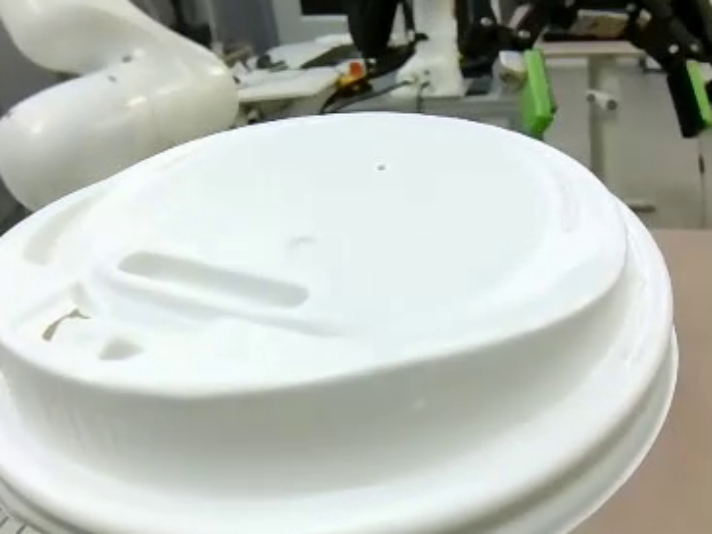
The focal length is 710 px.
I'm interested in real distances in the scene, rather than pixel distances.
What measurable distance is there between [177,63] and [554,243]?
63.2 centimetres

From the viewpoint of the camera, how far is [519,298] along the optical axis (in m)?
0.069

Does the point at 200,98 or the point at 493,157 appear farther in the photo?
the point at 200,98

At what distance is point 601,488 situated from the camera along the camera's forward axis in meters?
0.069

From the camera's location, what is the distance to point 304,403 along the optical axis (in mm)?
59

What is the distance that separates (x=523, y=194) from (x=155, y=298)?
0.152 feet

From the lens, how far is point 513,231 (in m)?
0.081

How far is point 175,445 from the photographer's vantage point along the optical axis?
6.1 cm

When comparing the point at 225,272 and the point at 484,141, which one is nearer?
the point at 225,272

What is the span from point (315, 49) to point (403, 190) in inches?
113.35

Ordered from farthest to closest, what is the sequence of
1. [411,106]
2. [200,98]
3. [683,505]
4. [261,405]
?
[411,106] → [200,98] → [683,505] → [261,405]

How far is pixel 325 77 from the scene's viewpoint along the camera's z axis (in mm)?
2285

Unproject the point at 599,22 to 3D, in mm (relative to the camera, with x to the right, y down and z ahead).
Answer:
(139, -140, 376)

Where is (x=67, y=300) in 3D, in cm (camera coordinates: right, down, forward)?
(-3.3, 0.4, 7.7)

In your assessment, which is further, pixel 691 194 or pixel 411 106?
pixel 691 194

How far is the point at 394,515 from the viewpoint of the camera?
0.195 ft

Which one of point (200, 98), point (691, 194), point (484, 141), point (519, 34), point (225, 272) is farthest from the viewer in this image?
point (691, 194)

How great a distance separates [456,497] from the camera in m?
0.061

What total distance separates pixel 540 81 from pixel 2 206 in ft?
14.336

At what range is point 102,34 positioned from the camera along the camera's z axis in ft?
1.988

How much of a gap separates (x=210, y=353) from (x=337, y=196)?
0.113 ft

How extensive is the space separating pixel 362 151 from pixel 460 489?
0.185ft

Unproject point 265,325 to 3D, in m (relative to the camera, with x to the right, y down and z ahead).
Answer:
(-0.009, 0.006, 0.070)
